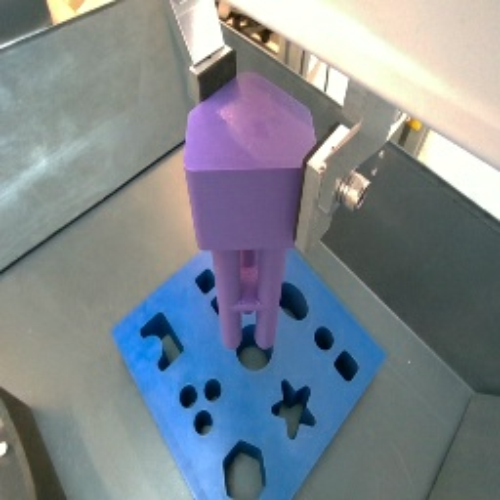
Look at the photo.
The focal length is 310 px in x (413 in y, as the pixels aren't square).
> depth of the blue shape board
~32 cm
